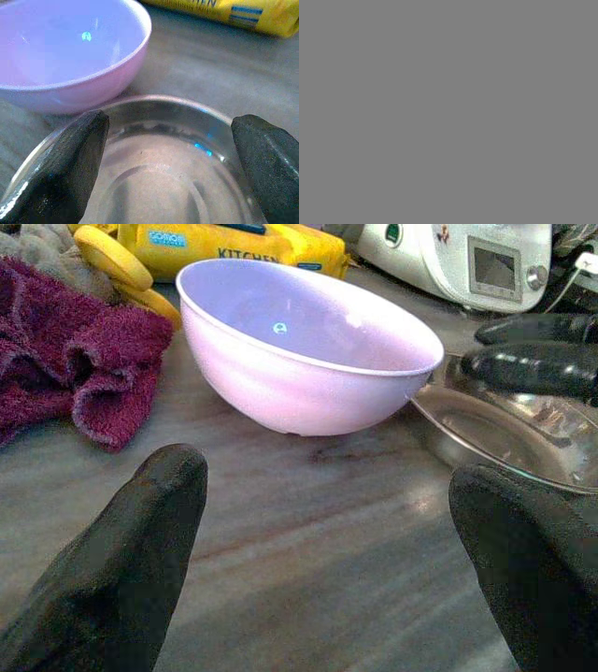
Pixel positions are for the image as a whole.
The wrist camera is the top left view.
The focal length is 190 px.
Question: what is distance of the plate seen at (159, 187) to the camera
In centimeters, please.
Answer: 12.1

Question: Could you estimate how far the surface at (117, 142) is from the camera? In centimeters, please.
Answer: 13.7

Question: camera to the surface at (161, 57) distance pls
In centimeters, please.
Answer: 21.9

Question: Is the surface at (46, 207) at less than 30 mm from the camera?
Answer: No.

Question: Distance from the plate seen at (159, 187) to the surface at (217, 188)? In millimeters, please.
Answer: 36

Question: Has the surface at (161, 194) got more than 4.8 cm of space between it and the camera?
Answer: Yes.

